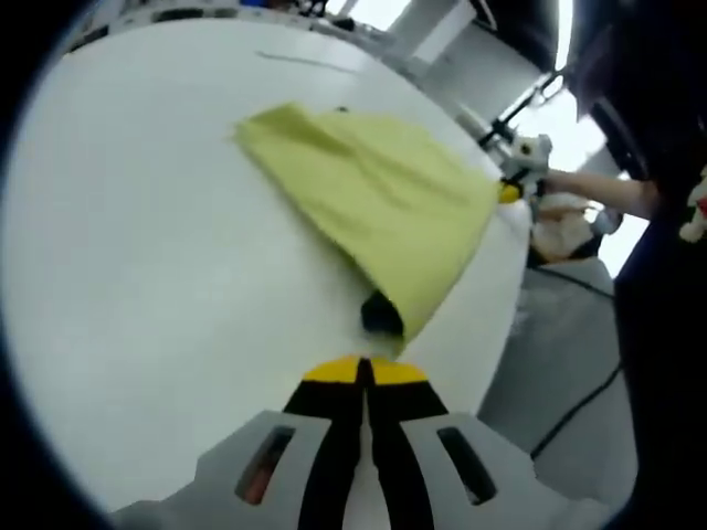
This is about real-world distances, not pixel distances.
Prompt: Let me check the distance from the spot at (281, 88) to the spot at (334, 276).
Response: 27.0 centimetres

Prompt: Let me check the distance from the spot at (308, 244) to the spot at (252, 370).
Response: 8.4 centimetres

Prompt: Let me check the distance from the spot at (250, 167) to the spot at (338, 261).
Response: 9.8 centimetres

